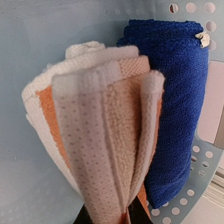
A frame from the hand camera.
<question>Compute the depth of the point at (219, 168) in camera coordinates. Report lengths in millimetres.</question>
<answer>259 millimetres</answer>
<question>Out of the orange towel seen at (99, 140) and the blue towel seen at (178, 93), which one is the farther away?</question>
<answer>The blue towel</answer>
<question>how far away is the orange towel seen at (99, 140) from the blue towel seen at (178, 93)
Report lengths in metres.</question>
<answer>0.063 metres</answer>
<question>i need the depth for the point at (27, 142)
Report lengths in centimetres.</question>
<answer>9.0 centimetres</answer>
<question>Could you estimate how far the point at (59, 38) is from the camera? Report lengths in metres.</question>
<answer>0.083 metres</answer>
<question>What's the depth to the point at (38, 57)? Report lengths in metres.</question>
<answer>0.079 metres</answer>
